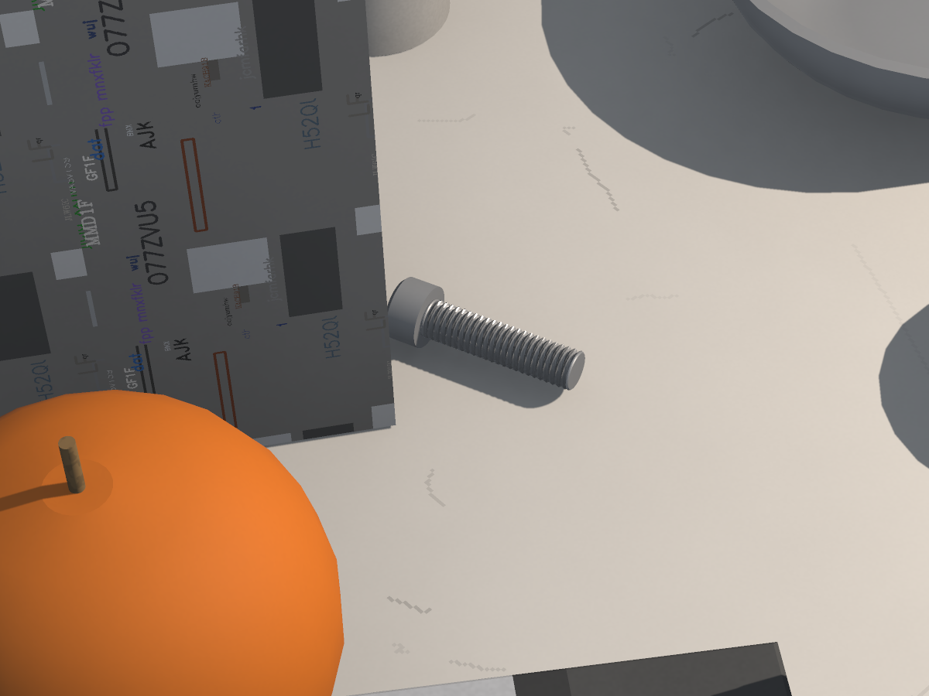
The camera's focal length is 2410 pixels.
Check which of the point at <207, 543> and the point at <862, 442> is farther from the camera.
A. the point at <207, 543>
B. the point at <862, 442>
B
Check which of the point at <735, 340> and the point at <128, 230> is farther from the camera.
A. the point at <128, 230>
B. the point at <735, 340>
B
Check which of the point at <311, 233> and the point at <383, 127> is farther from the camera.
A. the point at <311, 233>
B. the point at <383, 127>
B
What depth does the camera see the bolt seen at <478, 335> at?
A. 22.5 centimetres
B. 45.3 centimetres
B
